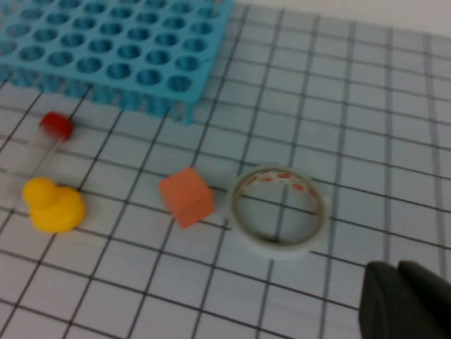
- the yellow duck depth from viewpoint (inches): 15.0
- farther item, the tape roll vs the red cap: red cap
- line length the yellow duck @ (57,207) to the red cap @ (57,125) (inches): 4.2
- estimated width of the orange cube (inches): 1.6
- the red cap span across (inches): 1.3
